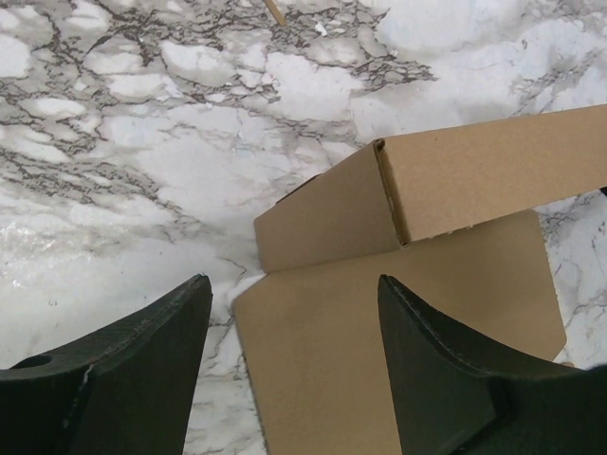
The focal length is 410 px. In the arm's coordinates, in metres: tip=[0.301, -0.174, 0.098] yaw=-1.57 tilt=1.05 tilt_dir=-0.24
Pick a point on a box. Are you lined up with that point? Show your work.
Box: at (413, 213)
Spot straight below the gripper: (238, 285)
Offset right in the picture ≈ 0.015 m
Offset up in the picture ≈ 0.018 m
Picture right, in the arm's axes = (cos(yaw), sin(yaw)) = (cos(-1.57), sin(-1.57)) = (0.001, -1.000)
Picture up, in the arm's axes = (-sin(yaw), cos(yaw)) = (1.000, 0.001)
Move = offset right × picture right + offset up × picture up = 0.015 × (0.001, -1.000) + 0.018 × (1.000, 0.001) = (0.018, -0.015) m
New position = tip + move = (0.301, -0.174) + (0.018, -0.015) = (0.319, -0.189) m
Length of the move = √(0.018² + (-0.015)²) = 0.023 m
Lined up (within 0.02 m)? 0.023 ≥ 0.02, so no
